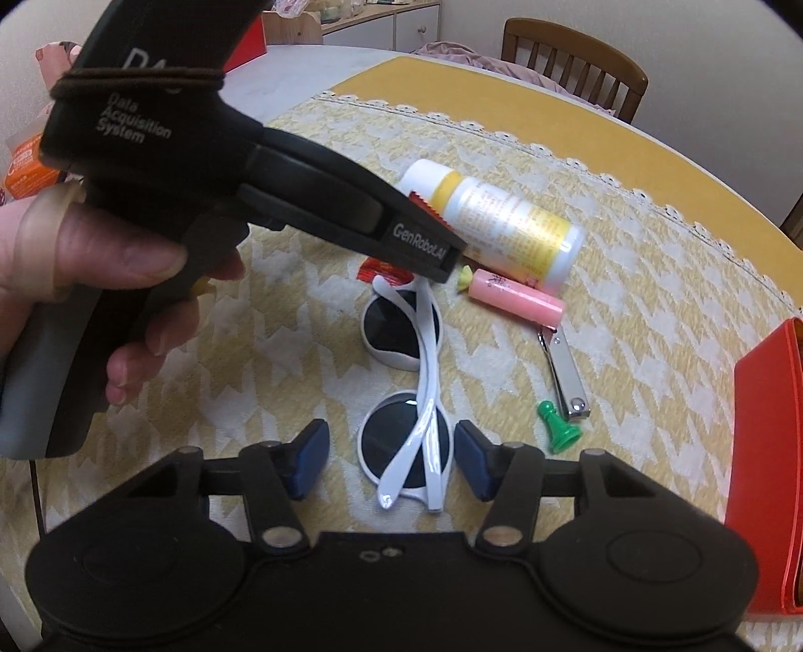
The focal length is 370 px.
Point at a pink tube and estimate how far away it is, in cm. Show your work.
Pixel: (489, 288)
Opposite edges: (510, 313), (522, 284)
Apparent span = √((522 − 510)² + (313 − 284)²) = 31 px
True span ≈ 1.7 cm
Distance from the camera = focal length × true span / apparent span = 370 × 1.7 / 31 = 20.3 cm
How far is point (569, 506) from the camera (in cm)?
14.8
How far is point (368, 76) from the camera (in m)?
0.38
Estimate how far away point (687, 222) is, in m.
0.26
